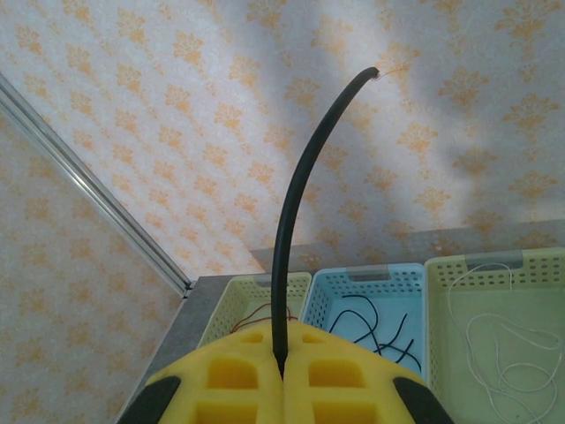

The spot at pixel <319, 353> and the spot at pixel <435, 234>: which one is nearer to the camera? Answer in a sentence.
The spot at pixel <319, 353> is closest.

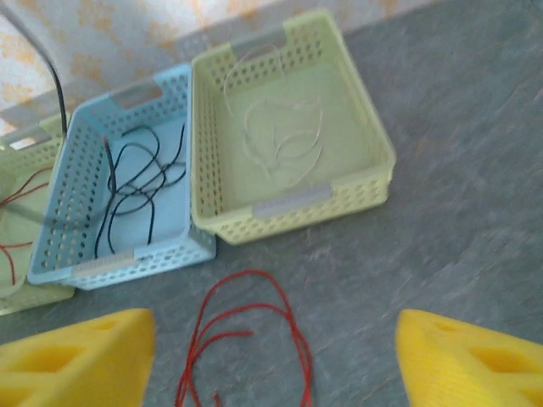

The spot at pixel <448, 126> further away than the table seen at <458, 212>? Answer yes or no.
Yes

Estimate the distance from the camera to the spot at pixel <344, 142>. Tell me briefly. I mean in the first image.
Around 56.3 cm.

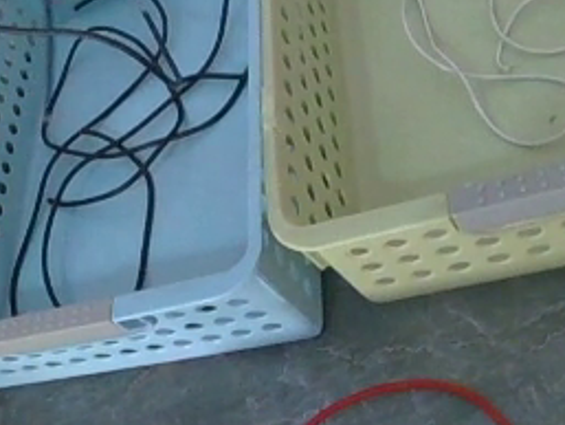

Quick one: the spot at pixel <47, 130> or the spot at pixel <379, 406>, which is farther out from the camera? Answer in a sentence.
The spot at pixel <47, 130> is deeper.

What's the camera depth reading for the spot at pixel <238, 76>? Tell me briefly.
47.8 cm from the camera.

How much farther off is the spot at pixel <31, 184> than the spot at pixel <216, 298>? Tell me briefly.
19.7 cm behind.

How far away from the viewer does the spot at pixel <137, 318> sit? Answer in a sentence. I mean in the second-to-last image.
It's about 8.3 cm away.

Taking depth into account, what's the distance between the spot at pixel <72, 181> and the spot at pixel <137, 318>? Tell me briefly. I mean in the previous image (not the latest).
Approximately 46.6 cm.

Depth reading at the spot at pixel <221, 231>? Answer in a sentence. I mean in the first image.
It's 82.1 cm away.

